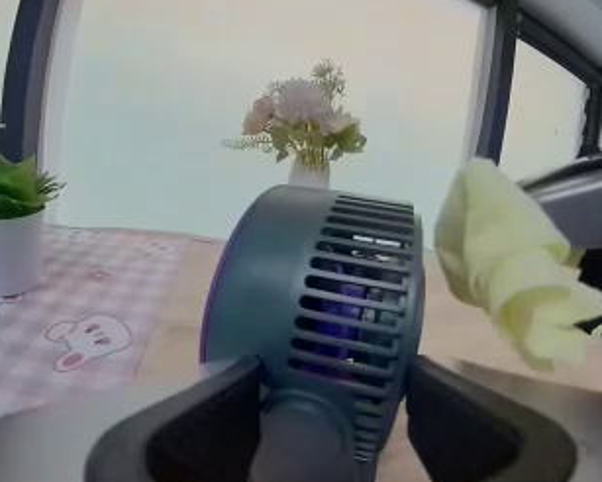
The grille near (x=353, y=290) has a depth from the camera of 9 cm.
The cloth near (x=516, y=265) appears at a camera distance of 8 cm.
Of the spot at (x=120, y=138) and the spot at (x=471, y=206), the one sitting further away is the spot at (x=120, y=138).
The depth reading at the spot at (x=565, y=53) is 96 cm.
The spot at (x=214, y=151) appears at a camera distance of 93 cm.
